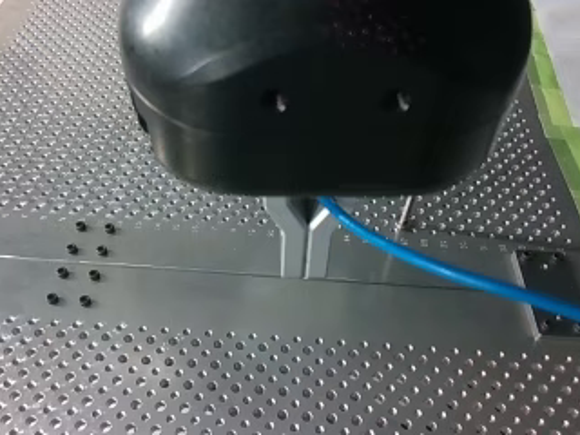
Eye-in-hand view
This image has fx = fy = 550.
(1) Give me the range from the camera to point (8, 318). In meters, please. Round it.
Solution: About 0.49 m
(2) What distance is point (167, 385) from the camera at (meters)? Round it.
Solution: About 0.46 m
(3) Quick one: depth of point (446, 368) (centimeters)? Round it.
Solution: About 48 cm
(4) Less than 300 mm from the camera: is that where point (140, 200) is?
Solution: No
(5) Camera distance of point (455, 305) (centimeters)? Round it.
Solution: About 53 cm
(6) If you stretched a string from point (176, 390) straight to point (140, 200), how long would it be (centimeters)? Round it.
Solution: About 23 cm
